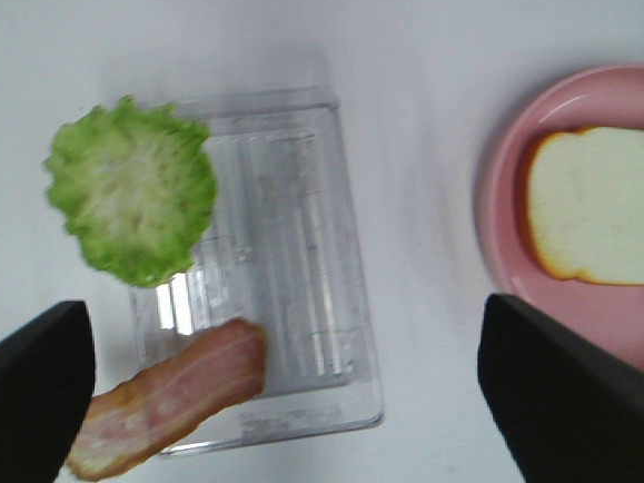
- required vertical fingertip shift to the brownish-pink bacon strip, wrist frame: down 14.2 centimetres
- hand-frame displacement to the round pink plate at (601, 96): right 21.2 centimetres / up 0.1 centimetres / forward 26.0 centimetres
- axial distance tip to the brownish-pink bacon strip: 13.4 centimetres
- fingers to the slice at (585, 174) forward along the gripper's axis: 22.5 centimetres
